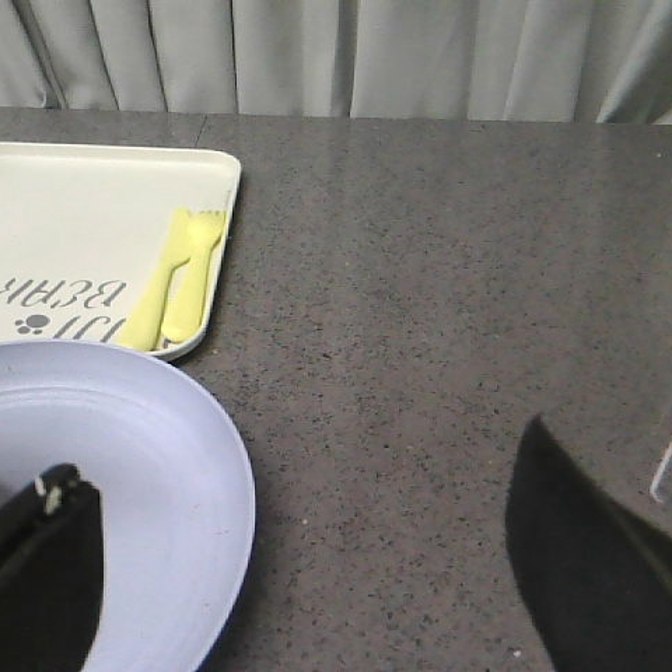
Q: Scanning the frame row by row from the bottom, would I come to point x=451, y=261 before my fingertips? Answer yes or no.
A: No.
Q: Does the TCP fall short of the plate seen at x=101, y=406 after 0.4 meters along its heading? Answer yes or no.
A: No.
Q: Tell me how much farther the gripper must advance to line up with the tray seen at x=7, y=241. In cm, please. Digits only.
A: 38.3
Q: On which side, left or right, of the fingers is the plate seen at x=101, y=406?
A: left
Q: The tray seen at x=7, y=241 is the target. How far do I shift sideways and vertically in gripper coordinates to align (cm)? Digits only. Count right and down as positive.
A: -20.4, 5.0
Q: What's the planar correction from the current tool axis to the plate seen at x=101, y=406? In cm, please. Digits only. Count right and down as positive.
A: -10.0, 9.7
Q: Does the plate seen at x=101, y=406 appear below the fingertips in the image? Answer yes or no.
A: No.
